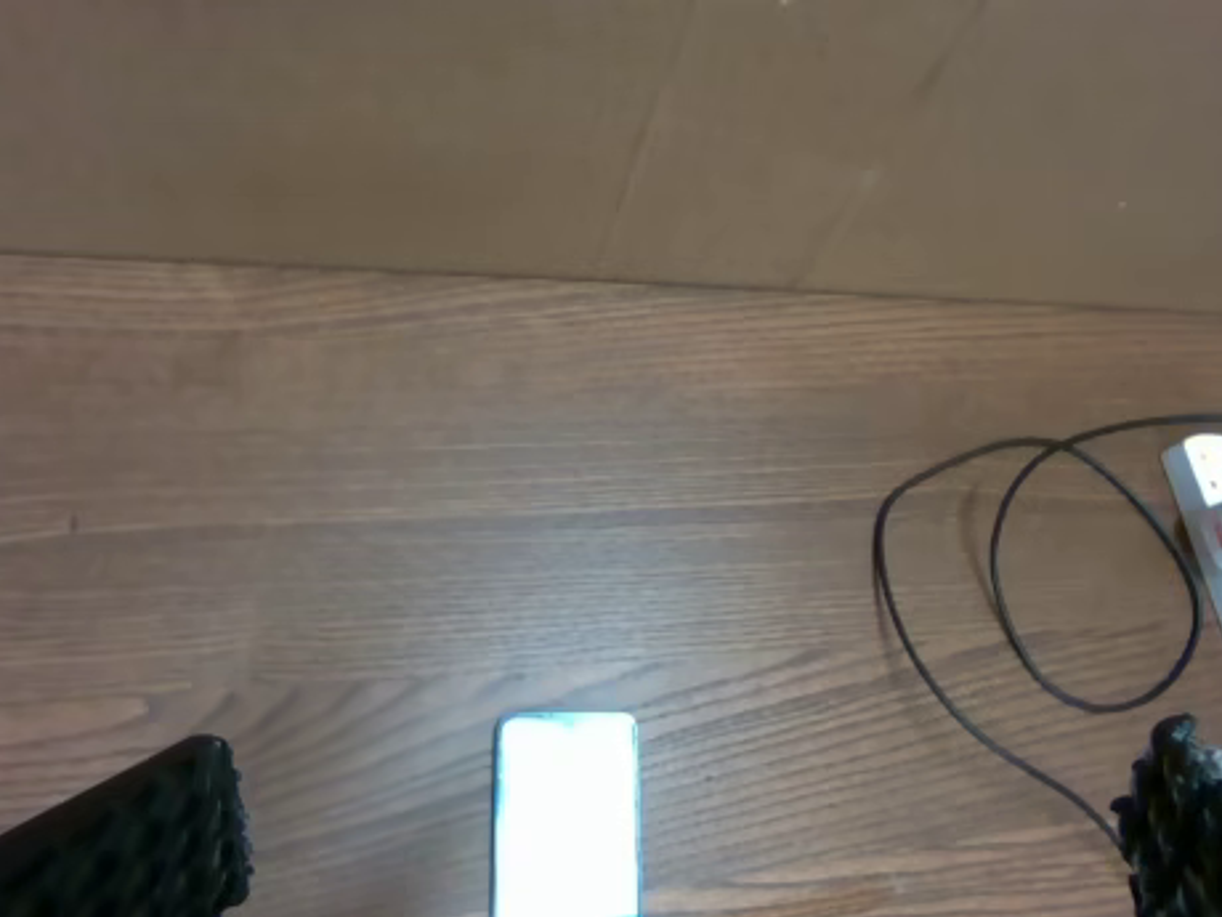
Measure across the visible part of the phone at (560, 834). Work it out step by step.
Actual span ≈ 7.5 cm
Edge pixels: (495, 834), (638, 834)
Span in pixels = 638 − 495 = 143 px
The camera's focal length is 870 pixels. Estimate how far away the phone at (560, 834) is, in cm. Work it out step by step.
Distance from the camera = focal length × actual span / span in pixels = 870 × 7.5 / 143 = 45.6 cm
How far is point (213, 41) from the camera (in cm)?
38.2
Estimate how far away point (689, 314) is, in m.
0.595
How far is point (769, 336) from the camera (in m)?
0.607
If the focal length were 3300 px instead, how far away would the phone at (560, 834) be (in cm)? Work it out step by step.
Distance from the camera = focal length × actual span / span in pixels = 3300 × 7.5 / 143 = 173.1 cm
